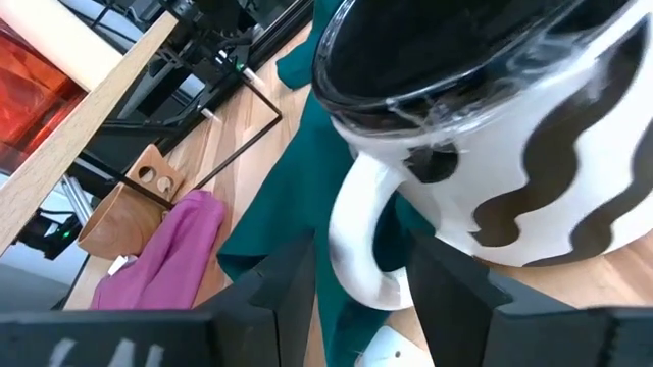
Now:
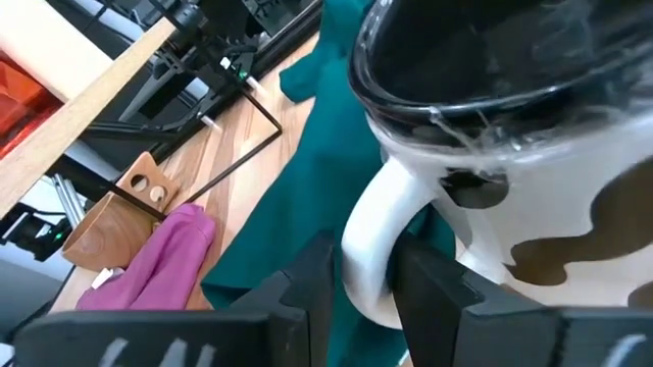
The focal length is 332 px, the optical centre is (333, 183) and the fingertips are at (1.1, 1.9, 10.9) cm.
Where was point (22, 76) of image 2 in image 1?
[48, 67]
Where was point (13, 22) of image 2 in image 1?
[35, 17]
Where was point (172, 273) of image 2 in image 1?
[186, 253]
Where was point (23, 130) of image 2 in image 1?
[56, 116]
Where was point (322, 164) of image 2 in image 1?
[321, 143]
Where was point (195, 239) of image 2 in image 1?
[206, 220]
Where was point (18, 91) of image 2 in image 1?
[48, 80]
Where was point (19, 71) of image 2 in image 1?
[44, 62]
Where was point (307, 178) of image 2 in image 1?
[307, 158]
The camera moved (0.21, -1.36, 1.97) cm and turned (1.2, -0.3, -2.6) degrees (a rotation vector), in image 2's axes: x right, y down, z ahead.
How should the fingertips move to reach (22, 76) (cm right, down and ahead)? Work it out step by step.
Same point in image 1: (48, 67)
Lens distortion: small
Corrected for the turn = (48, 67) rotated by (-1.2, 0.3, 2.6) degrees = (58, 63)
Shift in x = 58 − 22 = 36 px
Pixels from centre = 58 − 333 = -275 px
Depth = (focal length × move right − pixels from centre × move ahead) ÷ shift = (332 × 0.21 − (-275) × 1.97) ÷ 36 = (69.72 − (-541.75)) ÷ 36 = 611.47 ÷ 36 = 17.0 cm
Right of the camera ≈ -16.1 cm
Down from the camera ≈ -5.5 cm
Offset = (right, down, depth) − fingertips = (-16.1, -5.5, 17.0) − (1.1, 1.9, 10.9) = (-17.2, -7.4, 6.1) cm
Would the fingertips close on that exact spot? no
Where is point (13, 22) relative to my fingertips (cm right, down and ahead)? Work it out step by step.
Same point in image 1: (35, 17)
Lens distortion: small
Corrected for the turn = (35, 17) rotated by (-1.2, 0.3, 2.6) degrees = (49, 13)
Shift in x = 49 − 13 = 36 px
Pixels from centre = 49 − 333 = -284 px
Depth = (focal length × move right − pixels from centre × move ahead) ÷ shift = (332 × 0.21 − (-284) × 1.97) ÷ 36 = (69.72 − (-559.48)) ÷ 36 = 629.2 ÷ 36 = 17.5 cm
Right of the camera ≈ -17.0 cm
Down from the camera ≈ -8.6 cm
Offset = (right, down, depth) − fingertips = (-17.0, -8.6, 17.5) − (1.1, 1.9, 10.9) = (-18.1, -10.5, 6.6) cm
Would the fingertips close on that exact spot? no
